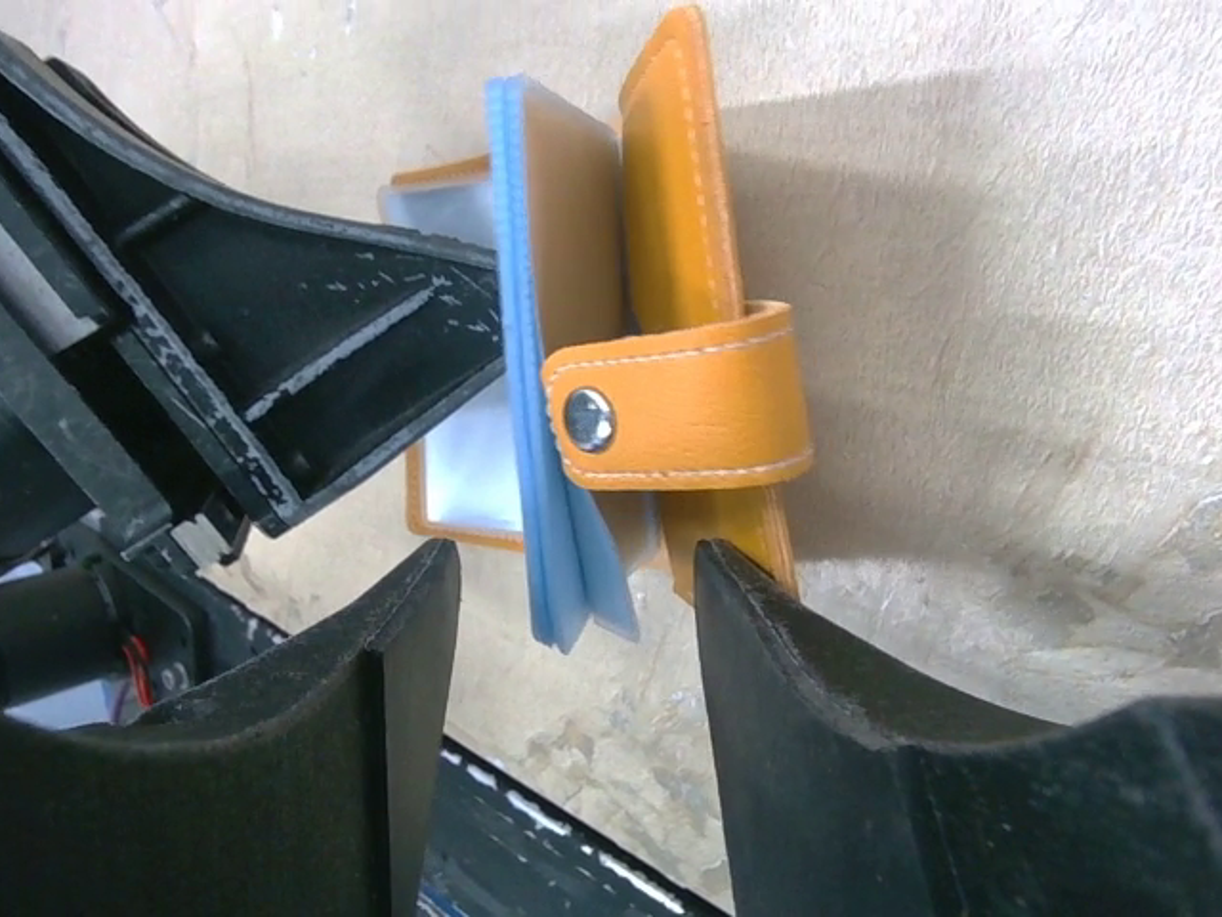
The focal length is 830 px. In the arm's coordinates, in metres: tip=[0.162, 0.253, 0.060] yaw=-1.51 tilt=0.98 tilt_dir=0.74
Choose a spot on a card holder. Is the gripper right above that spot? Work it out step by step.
Card holder: at (655, 428)
Where the gripper would land: (731, 507)
Offset right in the picture ≈ 0.028 m (measured in the arm's xy plane; from this camera angle, the point appears left of the landing spot)
Offset up in the picture ≈ 0.026 m
Picture right, in the arm's axes = (cos(yaw), sin(yaw)) = (cos(-1.51), sin(-1.51)) = (0.061, -0.998)
Picture up, in the arm's axes = (-sin(yaw), cos(yaw)) = (0.998, 0.061)
Move = offset right * picture right + offset up * picture up = 0.028 * (0.061, -0.998) + 0.026 * (0.998, 0.061) = (0.028, -0.026) m
New position = tip + move = (0.162, 0.253) + (0.028, -0.026) = (0.190, 0.227) m
Length of the move = sqrt(0.028^2 + (-0.026)^2) = 0.038 m
Lined up (within 0.02 m)? 0.038 >= 0.02, so no
